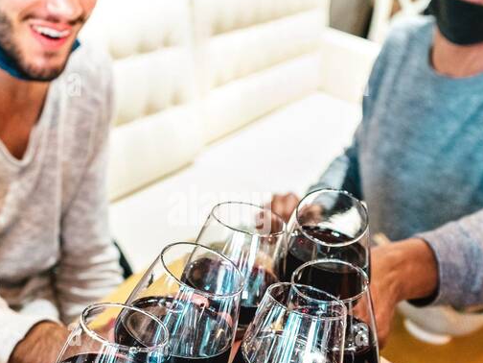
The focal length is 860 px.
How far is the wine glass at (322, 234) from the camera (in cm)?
119.9
